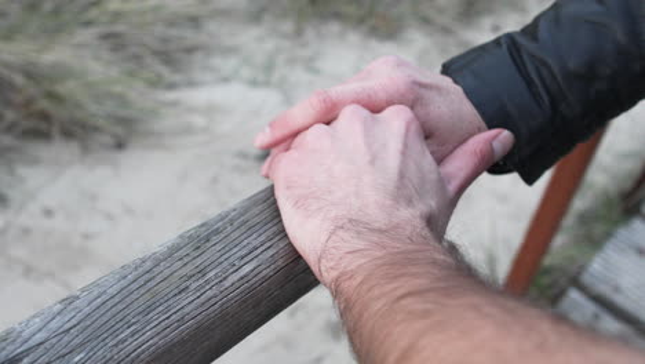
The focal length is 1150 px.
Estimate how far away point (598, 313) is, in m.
1.595
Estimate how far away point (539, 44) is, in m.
1.035
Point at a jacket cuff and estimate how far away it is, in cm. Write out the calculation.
Pixel: (502, 101)
Edge pixels: (476, 47), (539, 175)
Size in the image = sqrt((539 - 476)**2 + (175 - 47)**2) = 143 px
True size ~ 12.8 cm
Distance from the camera = focal length * true size / size in the image = 1150 * 12.8 / 143 = 102.9 cm
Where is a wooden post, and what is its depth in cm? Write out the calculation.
Pixel: (550, 215)
Edge pixels: (512, 292), (602, 130)
Size in the image = sqrt((602 - 512)**2 + (292 - 130)**2) = 185 px
True size ~ 23.6 cm
Distance from the camera = focal length * true size / size in the image = 1150 * 23.6 / 185 = 146.7 cm
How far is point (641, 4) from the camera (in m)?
1.013
